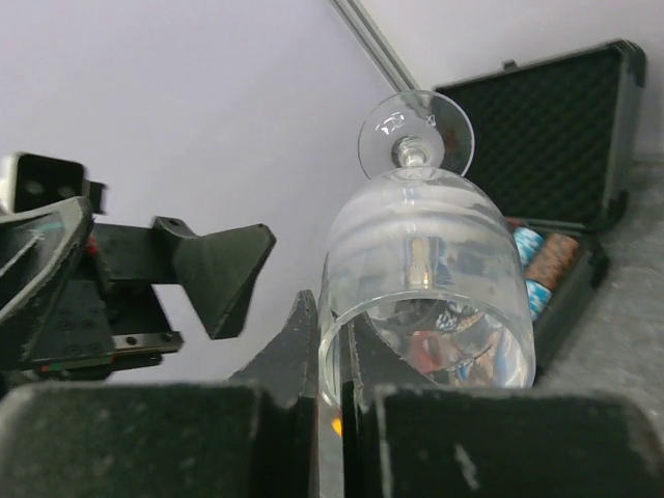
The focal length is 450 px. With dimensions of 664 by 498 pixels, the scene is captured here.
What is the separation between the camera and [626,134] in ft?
1.62

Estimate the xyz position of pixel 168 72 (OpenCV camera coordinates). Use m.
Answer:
(-0.243, -0.263, 0.668)

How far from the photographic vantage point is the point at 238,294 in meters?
0.24

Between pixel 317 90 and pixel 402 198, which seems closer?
pixel 402 198

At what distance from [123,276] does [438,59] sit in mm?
675

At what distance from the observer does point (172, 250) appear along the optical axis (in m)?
0.28

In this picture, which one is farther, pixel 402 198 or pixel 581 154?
pixel 581 154

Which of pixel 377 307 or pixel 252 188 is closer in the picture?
pixel 377 307

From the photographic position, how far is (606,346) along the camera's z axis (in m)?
0.47

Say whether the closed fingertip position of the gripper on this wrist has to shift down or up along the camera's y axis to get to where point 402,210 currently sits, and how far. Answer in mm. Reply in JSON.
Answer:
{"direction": "up", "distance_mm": 29}

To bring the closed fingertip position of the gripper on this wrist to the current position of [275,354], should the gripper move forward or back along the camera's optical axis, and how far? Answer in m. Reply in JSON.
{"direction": "back", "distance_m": 0.057}

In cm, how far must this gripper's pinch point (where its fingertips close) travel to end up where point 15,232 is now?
14.7

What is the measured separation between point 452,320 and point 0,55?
0.69 meters

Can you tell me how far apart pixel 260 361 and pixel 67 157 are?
0.66 m

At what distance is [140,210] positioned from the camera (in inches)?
26.67

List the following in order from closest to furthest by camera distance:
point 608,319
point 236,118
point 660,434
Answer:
point 660,434 → point 608,319 → point 236,118

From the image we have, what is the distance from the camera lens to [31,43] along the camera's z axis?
58.4 cm

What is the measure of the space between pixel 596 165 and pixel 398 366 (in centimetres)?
53.4

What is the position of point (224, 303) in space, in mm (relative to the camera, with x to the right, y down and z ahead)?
(-58, 29, 243)

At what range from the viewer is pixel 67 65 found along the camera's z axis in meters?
0.61

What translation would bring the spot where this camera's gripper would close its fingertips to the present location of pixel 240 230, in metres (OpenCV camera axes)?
(-0.048, -0.027, 0.086)

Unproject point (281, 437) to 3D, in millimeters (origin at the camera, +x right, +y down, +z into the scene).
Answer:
(-5, 19, 44)

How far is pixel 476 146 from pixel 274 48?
1.193 ft

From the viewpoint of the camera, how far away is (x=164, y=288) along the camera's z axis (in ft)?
2.34

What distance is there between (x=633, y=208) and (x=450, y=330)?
55.9 cm

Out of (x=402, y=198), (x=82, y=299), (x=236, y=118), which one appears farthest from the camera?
(x=236, y=118)

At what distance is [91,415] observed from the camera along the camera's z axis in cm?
3.3
